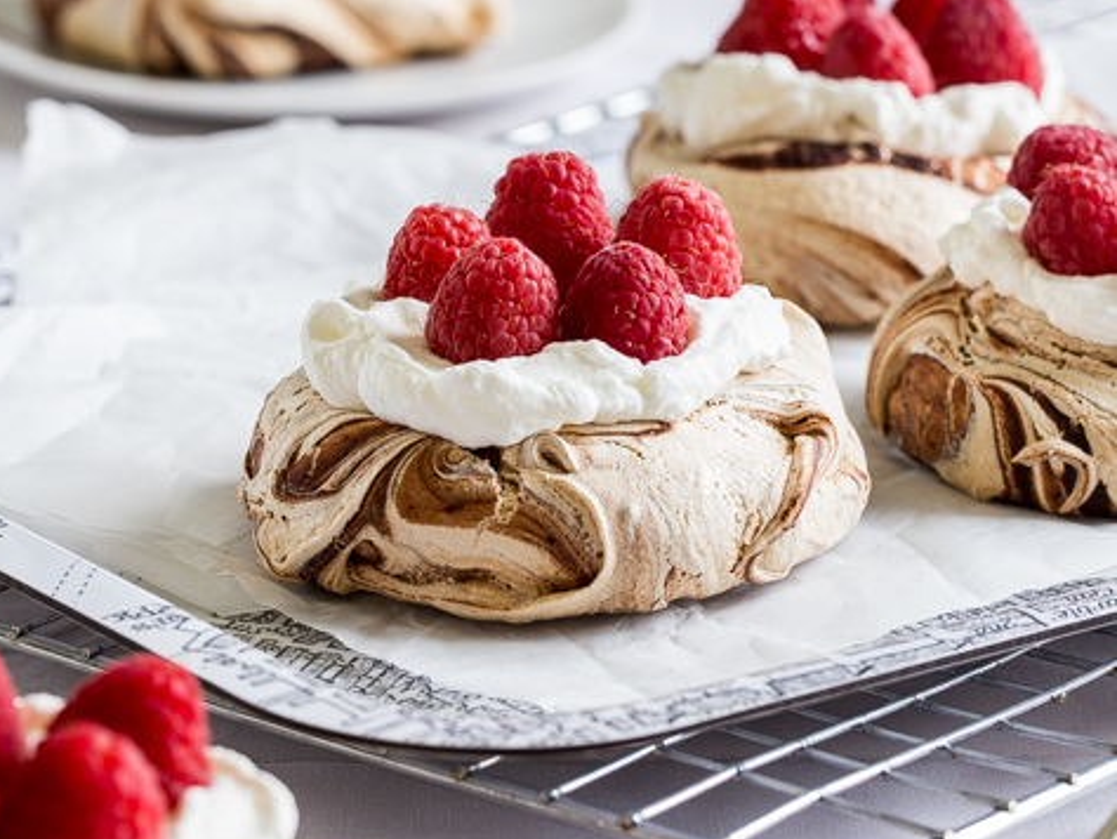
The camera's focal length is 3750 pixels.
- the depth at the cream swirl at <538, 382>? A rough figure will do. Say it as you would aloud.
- fifty-nine centimetres
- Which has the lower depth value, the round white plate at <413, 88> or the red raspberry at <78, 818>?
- the red raspberry
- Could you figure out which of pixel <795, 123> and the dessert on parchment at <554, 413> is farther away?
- pixel <795, 123>
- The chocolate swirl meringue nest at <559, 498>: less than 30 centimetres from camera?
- no
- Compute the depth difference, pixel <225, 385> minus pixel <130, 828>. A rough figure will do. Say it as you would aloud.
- twenty-two centimetres
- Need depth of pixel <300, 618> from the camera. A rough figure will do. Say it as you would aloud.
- fifty-nine centimetres
